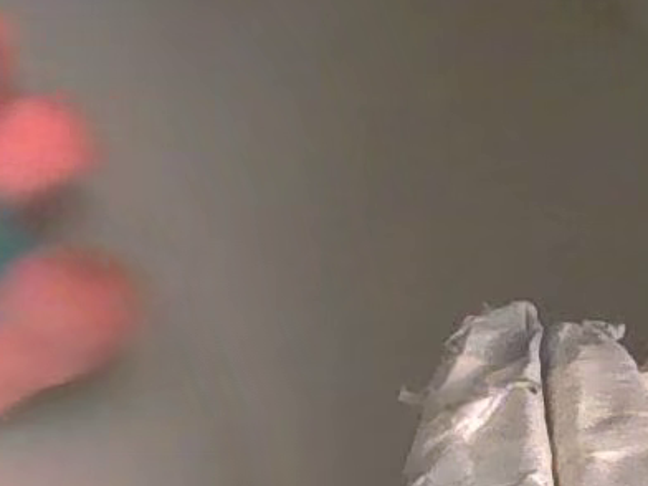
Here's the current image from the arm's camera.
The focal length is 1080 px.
What depth would a depth sensor at the camera report for the spot at pixel (x=347, y=113)? Round it.

57 cm

Quick one: depth of the spot at pixel (x=204, y=300)? Round it.

46 cm

Estimate how far from the lens the spot at pixel (x=569, y=308) is. Round it.

50 cm

What depth does the camera see the spot at pixel (x=544, y=133) at? Round it.

60 cm

The spot at pixel (x=625, y=215) is how far from the camera? Round it.

56 cm

The spot at pixel (x=182, y=399) and the spot at pixel (x=620, y=202): which of them is farther from the lens?

the spot at pixel (x=620, y=202)

how far between the spot at pixel (x=204, y=300) and the spot at pixel (x=182, y=399)
Round it.

5 cm

Estimate how far the spot at pixel (x=544, y=133) lies from the spot at pixel (x=347, y=113) in the physical scene. Round it.

11 cm

